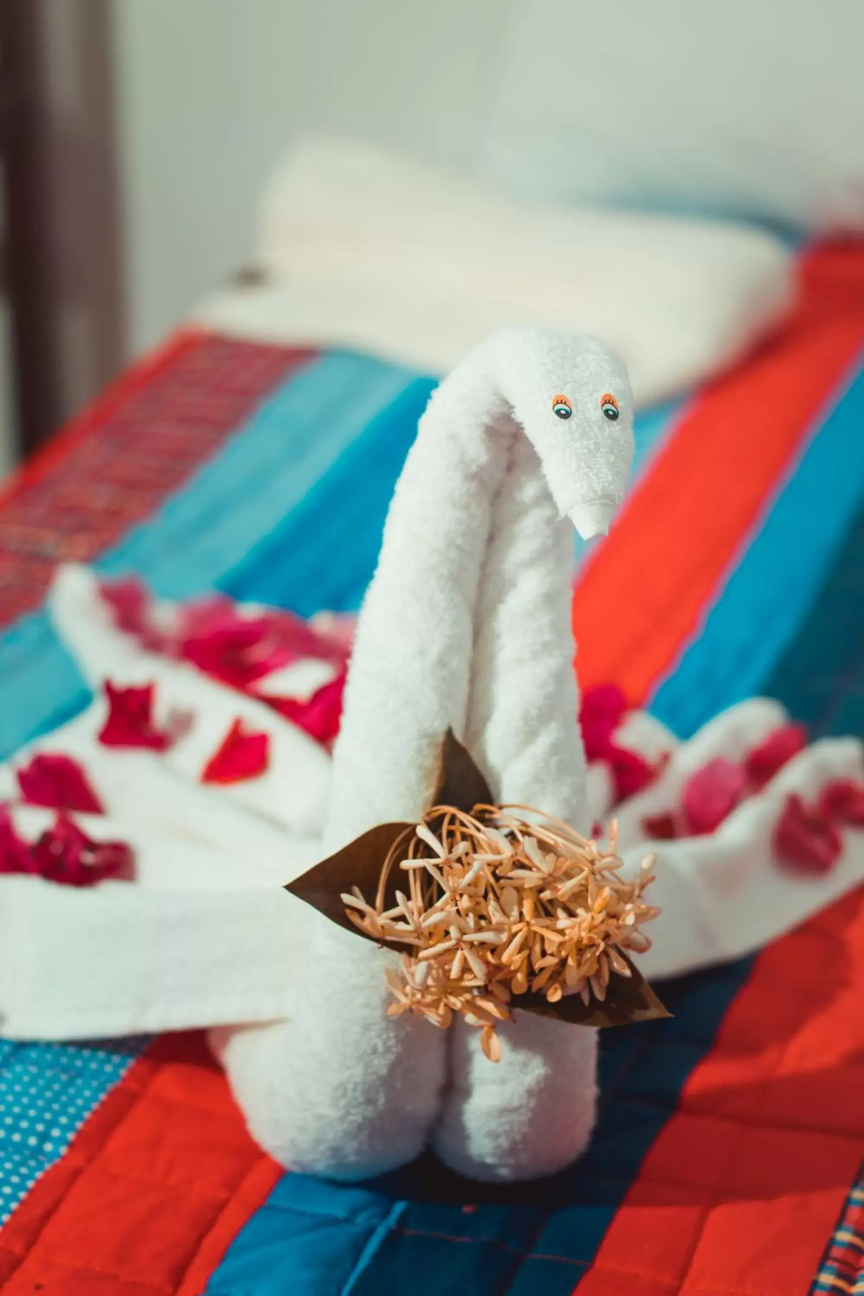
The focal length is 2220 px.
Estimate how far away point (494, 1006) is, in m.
0.866
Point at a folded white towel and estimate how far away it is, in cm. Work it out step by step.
Position in the image: (496, 270)
Endpoints: (263, 244), (786, 301)
Span in pixels = √((786 − 263)² + (301 − 244)²) = 526 px
True span ≈ 43.7 cm
Depth = focal length × true span / span in pixels = 2220 × 43.7 / 526 = 184.4 cm
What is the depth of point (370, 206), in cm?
192.9
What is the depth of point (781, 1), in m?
1.894
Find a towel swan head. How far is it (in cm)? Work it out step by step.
Position in the image: (571, 419)
Endpoints: (538, 328), (608, 528)
Span in pixels = √((608 − 538)² + (528 − 328)²) = 212 px
True span ≈ 8.2 cm
Depth = focal length × true span / span in pixels = 2220 × 8.2 / 212 = 85.9 cm
